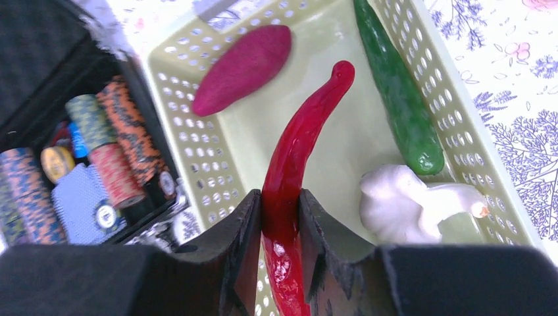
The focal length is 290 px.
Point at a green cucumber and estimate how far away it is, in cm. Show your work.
Location: (417, 141)
Edges: (380, 92), (412, 80)
Span in pixels = √((412 - 380)² + (92 - 80)²) = 34 px
Actual span ≈ 2.7 cm
Distance from the camera = focal length × actual span / span in pixels = 290 × 2.7 / 34 = 23.0 cm
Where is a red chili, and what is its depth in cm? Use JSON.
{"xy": [281, 189], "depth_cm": 12.8}
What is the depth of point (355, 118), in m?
0.27
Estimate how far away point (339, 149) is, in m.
0.27
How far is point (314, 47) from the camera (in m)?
0.28
